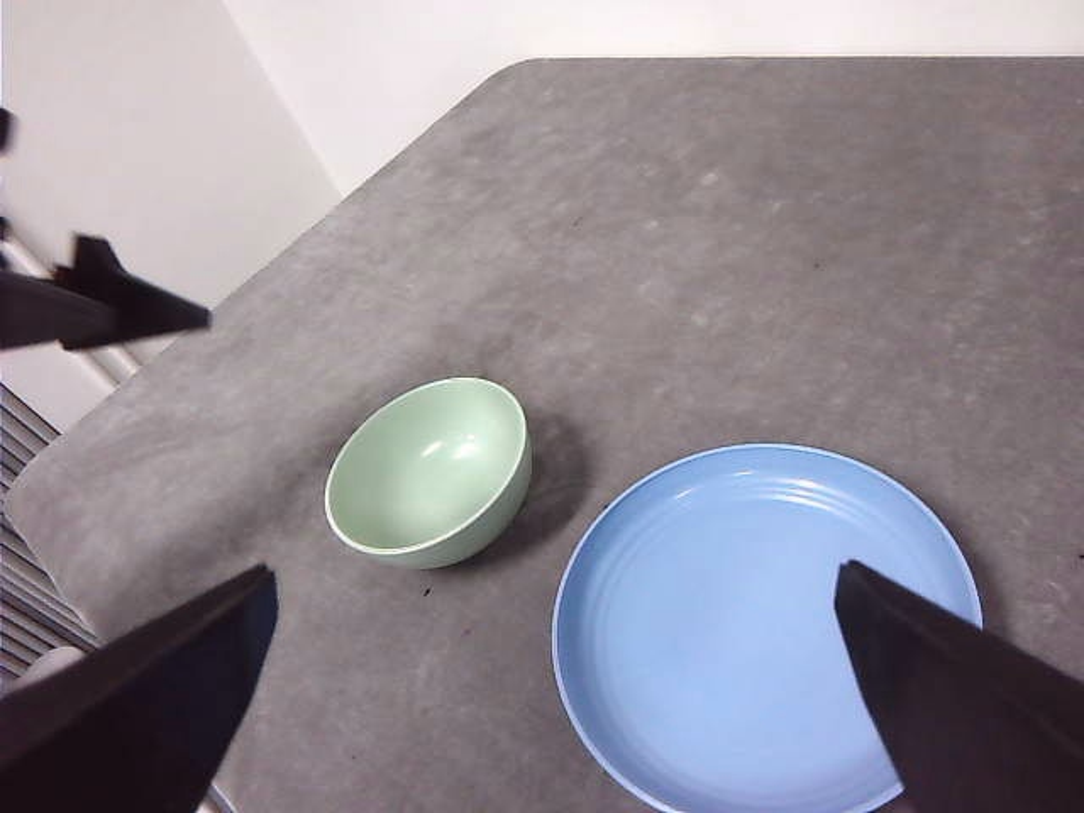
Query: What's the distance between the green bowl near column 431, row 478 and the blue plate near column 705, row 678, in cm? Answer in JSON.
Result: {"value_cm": 23.5}
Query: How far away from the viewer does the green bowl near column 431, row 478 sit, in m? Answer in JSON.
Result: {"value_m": 0.526}
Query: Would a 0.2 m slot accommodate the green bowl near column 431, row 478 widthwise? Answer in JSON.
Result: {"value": true}
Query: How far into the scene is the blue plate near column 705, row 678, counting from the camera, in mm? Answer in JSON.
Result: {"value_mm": 373}
